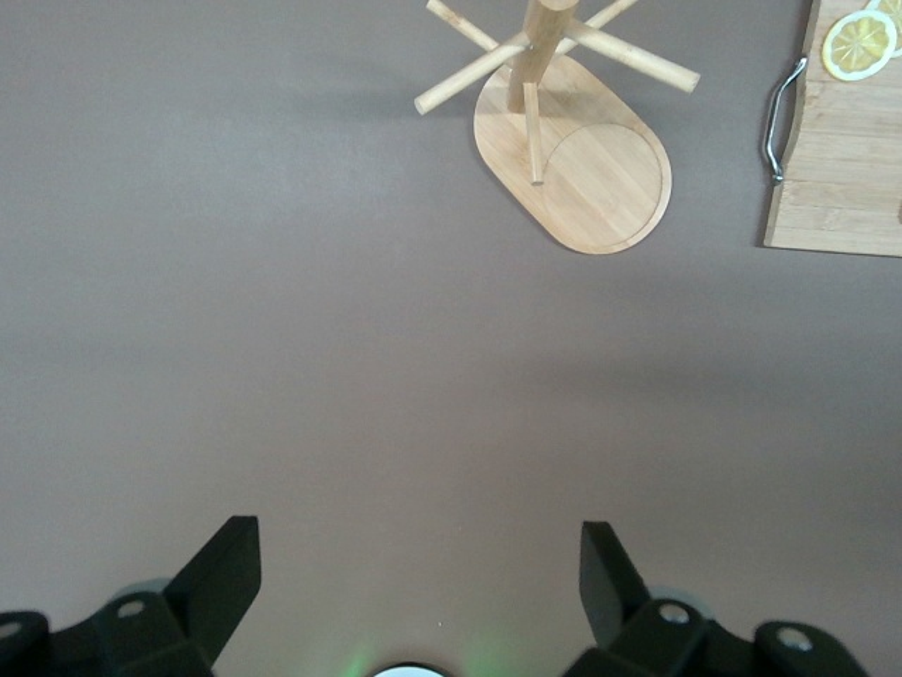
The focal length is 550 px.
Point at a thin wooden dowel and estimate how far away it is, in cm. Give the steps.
Pixel: (602, 43)
Edges: (566, 27), (695, 84)
Size in pixels = sqrt((695 - 566)**2 + (84 - 27)**2) = 141 px
Physical size ~ 7.5 cm
Distance = focal length * physical size / size in pixels = 550 * 7.5 / 141 = 29.3 cm
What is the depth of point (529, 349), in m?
0.596
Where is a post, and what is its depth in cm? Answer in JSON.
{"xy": [543, 43], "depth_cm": 30.9}
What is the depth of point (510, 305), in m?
0.586
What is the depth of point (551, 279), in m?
0.578
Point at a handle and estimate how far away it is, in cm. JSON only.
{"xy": [799, 66], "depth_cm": 51.3}
